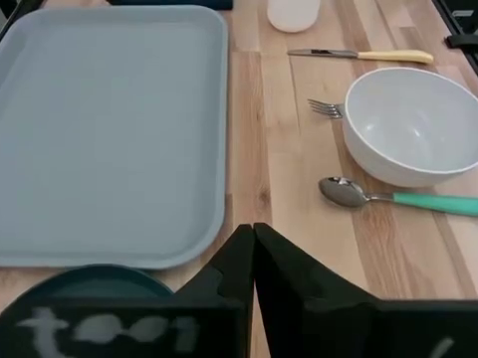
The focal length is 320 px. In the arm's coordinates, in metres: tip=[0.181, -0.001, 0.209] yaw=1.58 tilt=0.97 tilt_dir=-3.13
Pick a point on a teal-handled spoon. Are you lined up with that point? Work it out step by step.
Teal-handled spoon: pixel (408, 199)
Spot straight below the gripper: (239, 344)
Error right in the image ≈ 0.191 m
Error up in the image ≈ 0.141 m
Image right, in the arm's axes = (cos(yaw), sin(yaw)) = (cos(1.58), sin(1.58)) = (-0.009, 1.000)
Image up, in the arm's axes = (-sin(yaw), cos(yaw)) = (-1.000, -0.009)
Move = error right × image right + error up × image up = 0.191 × (-0.009, 1.000) + 0.141 × (-1.000, -0.009) = (-0.143, 0.190) m
New position = tip + move = (0.181, -0.001) + (-0.143, 0.190) = (0.038, 0.189) m
Length of the move = √((-0.143)² + 0.190²) = 0.238 m
Lined up (within 0.02 m)? 0.238 ≥ 0.02, so no
